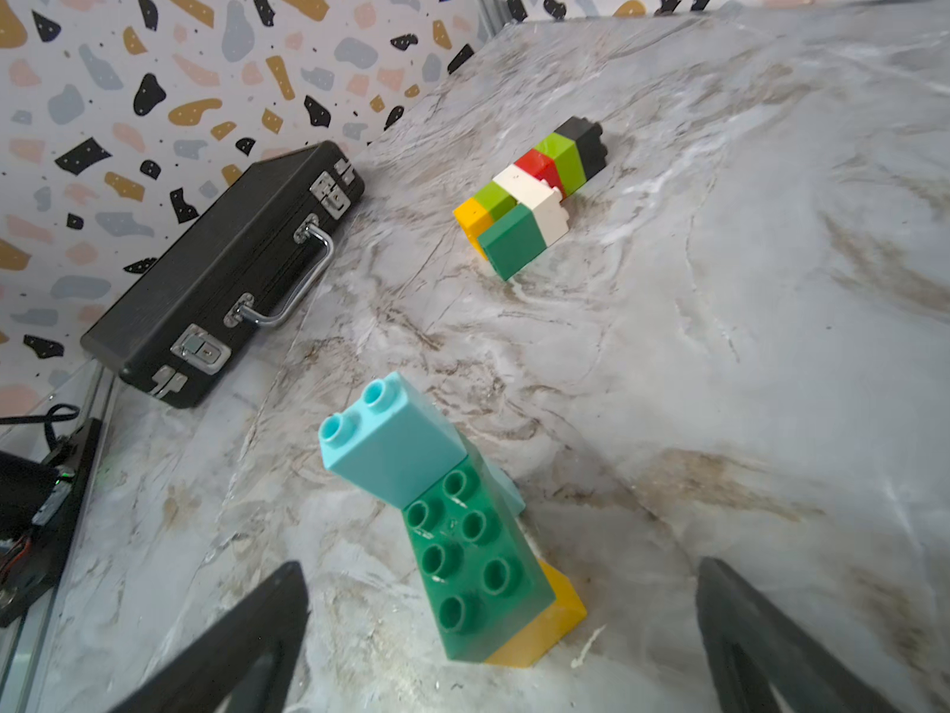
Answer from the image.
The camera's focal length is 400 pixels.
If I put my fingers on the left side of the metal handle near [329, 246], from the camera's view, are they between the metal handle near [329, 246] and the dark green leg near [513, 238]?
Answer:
no
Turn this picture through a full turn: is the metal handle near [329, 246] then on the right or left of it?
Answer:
left
